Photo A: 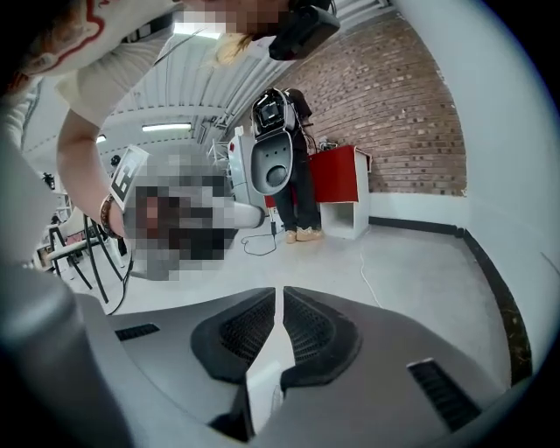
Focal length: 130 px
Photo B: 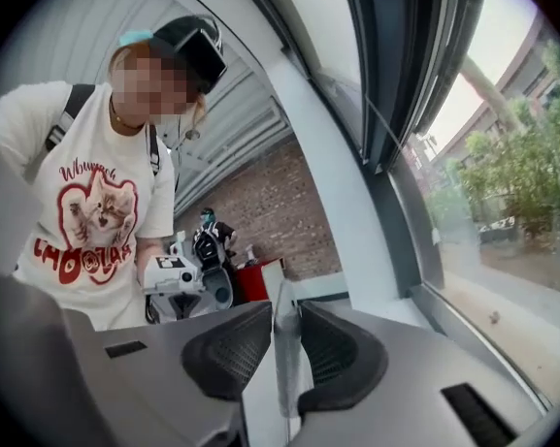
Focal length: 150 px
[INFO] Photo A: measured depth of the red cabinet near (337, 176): 951 mm
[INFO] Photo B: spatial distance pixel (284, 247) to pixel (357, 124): 1817 mm
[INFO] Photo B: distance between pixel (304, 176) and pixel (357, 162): 1446 mm
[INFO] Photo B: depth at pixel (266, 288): 1565 mm
